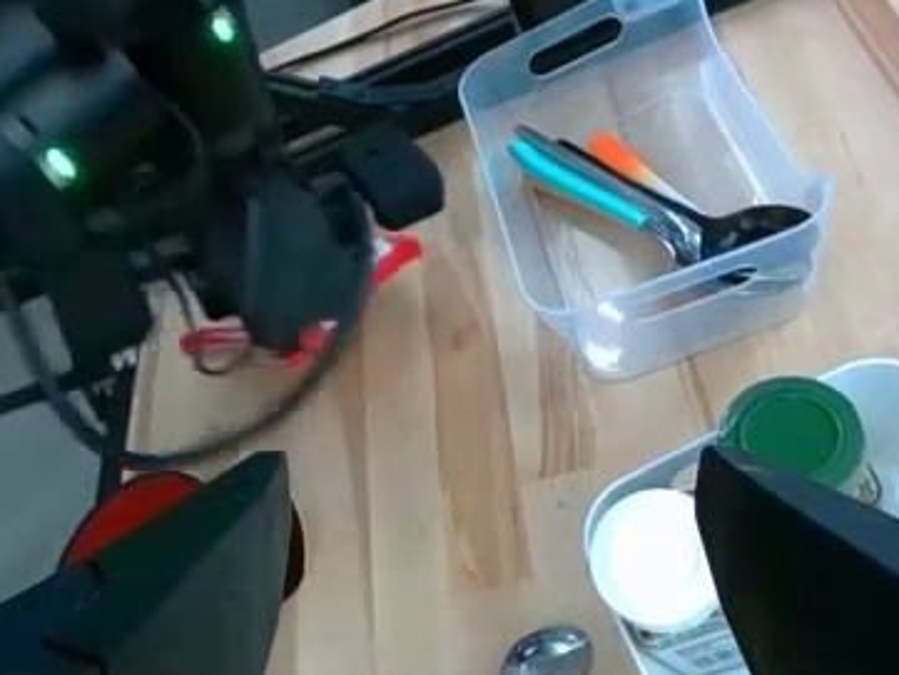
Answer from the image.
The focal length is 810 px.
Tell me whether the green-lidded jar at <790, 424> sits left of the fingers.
no

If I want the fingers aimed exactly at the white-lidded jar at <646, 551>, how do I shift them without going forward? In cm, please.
Move the gripper 5.8 centimetres right and 9.5 centimetres down.

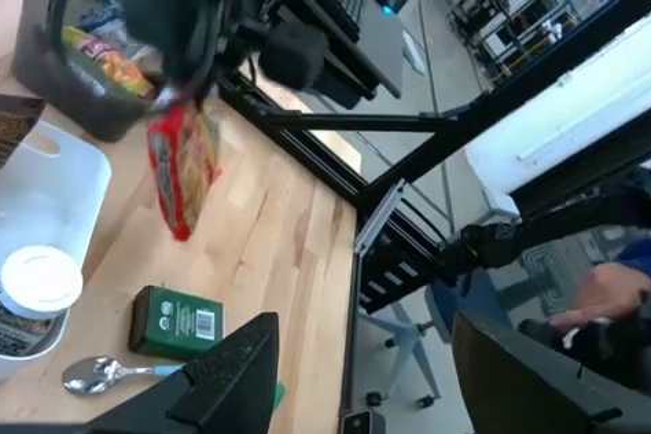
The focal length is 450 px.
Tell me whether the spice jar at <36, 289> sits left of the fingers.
yes

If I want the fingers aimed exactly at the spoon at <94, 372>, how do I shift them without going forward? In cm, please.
Move the gripper 20.2 centimetres left and 16.2 centimetres down.

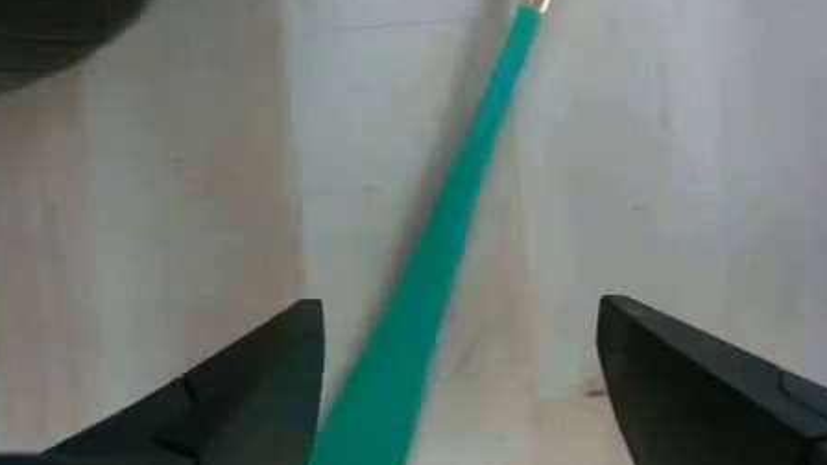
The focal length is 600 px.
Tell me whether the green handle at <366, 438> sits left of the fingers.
yes

